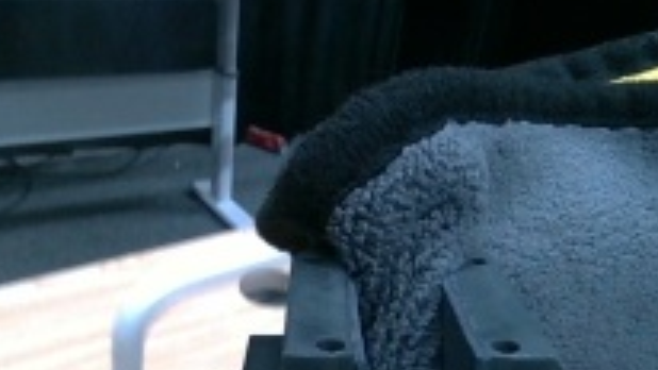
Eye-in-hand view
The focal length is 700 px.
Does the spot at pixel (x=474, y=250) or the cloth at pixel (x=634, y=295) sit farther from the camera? the cloth at pixel (x=634, y=295)
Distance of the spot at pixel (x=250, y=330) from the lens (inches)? 18 inches
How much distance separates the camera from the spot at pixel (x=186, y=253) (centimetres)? 53 centimetres
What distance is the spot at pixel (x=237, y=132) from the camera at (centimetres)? 237 centimetres
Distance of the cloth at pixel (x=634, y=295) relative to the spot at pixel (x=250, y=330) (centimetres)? 36 centimetres
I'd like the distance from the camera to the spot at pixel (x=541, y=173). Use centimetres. 12 centimetres
